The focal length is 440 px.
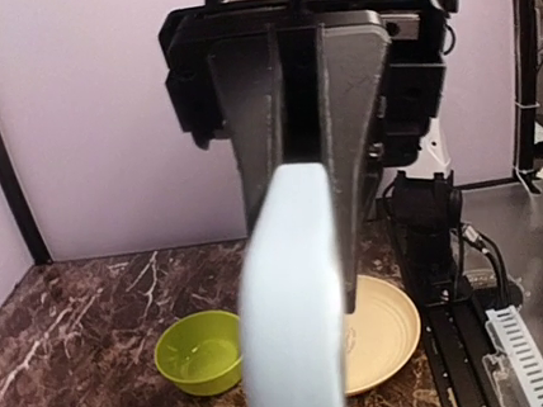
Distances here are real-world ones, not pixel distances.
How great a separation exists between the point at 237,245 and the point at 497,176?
1.651 ft

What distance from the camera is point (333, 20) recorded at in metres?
0.128

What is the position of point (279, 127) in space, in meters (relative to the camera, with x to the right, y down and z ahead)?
(0.002, -0.021, 0.117)

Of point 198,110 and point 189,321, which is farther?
point 189,321

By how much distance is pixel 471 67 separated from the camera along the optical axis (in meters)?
0.666

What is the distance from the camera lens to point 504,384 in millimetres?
374

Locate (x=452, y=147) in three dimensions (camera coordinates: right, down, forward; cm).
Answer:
(32.5, -10.2, 73.7)

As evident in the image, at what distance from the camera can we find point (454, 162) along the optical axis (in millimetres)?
750

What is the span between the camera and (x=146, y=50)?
0.688 meters

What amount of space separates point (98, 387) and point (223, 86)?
19.79 inches

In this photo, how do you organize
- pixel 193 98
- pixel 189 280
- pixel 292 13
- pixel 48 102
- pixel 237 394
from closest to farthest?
1. pixel 292 13
2. pixel 193 98
3. pixel 237 394
4. pixel 189 280
5. pixel 48 102

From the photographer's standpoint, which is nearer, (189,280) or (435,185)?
(435,185)

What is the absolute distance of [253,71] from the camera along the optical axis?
12.5 centimetres

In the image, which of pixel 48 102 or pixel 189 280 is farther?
pixel 48 102

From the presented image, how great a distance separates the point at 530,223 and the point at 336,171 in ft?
2.107

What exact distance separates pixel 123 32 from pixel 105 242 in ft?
1.413

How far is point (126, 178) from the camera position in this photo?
0.801 m

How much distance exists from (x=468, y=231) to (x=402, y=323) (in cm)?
20.3

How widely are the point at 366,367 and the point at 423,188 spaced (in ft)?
0.715

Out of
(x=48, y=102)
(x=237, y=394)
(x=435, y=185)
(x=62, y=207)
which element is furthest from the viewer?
(x=62, y=207)

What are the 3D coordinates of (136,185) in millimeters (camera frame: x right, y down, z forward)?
(-259, -34, 808)

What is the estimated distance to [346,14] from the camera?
0.428 feet

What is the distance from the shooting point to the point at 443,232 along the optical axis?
0.525 m
